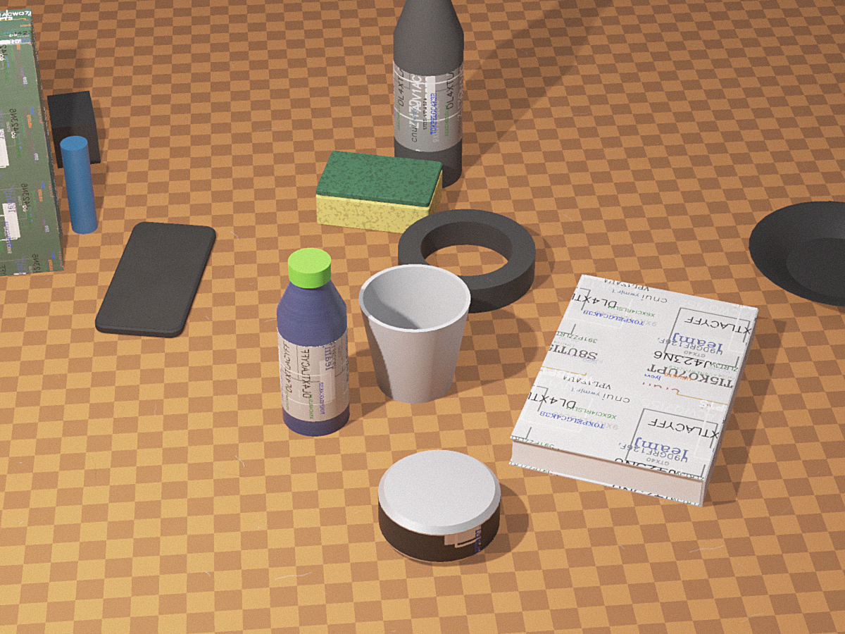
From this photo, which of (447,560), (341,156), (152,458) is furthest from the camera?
(341,156)

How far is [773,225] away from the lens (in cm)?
158.9

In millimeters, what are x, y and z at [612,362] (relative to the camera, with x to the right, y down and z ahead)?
(144, 34, 1429)

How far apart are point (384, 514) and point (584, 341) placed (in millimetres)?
245

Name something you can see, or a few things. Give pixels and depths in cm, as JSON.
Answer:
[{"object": "book", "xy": [636, 390], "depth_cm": 140.3}]

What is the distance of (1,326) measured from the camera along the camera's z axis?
4.937 ft

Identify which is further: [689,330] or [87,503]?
[689,330]

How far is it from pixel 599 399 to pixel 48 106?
2.012 feet

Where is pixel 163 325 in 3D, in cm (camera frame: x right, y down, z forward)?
(-20.4, 0.6, 149.3)

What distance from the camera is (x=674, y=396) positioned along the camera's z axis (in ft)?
4.584

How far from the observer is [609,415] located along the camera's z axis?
1.380 metres

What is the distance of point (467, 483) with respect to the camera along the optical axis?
1.310m

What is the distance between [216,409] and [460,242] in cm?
28.3

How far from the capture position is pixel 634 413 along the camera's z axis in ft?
4.537

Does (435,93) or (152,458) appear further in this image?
(435,93)

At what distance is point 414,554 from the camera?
129.2 centimetres

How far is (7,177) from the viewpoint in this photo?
1.500 metres

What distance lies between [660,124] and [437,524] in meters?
0.602
